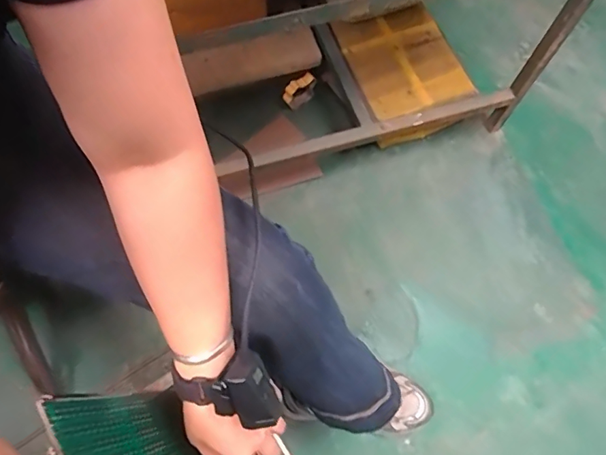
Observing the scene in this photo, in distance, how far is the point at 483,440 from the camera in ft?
2.67

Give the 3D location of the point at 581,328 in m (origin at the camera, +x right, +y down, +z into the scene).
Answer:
(0.506, 0.184, 0.885)

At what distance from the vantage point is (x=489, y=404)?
82.8 centimetres

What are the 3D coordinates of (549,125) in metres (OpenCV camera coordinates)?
(0.530, -0.219, 1.045)

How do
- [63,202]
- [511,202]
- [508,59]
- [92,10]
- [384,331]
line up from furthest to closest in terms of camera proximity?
1. [508,59]
2. [511,202]
3. [384,331]
4. [63,202]
5. [92,10]

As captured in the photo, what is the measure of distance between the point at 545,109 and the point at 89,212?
3.223ft

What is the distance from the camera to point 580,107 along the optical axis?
1.06m

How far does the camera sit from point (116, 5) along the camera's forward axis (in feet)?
0.80

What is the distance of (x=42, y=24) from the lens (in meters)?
0.24

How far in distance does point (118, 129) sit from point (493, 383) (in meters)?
0.77

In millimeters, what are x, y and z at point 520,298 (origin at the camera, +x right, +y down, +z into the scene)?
(401, 131, 896)

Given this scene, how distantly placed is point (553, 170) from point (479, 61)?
29.5 cm

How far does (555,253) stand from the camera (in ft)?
3.10

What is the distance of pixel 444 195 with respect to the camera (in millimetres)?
968

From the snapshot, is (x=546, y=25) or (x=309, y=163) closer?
(x=309, y=163)

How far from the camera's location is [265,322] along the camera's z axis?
44.5 centimetres

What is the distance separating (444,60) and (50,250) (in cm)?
81.4

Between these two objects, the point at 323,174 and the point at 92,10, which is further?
the point at 323,174

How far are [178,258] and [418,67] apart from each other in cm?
77.7

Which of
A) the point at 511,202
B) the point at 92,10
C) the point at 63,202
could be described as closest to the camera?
the point at 92,10

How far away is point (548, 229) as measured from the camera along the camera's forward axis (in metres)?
0.96

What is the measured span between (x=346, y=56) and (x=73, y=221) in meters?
0.69
